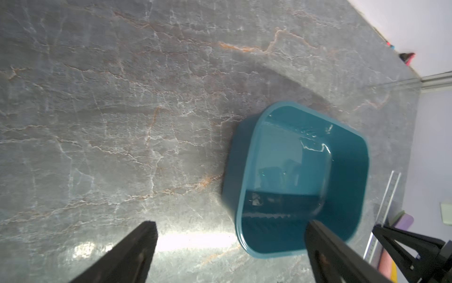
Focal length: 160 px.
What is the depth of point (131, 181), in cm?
17.0
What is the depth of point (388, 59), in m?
0.407
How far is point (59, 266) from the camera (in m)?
0.149
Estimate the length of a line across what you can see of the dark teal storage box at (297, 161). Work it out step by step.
True size ≈ 16.3 cm
Endpoints: (282, 255), (307, 108)
Size in the image = √((307 - 282)² + (255 - 108)²) = 149 px
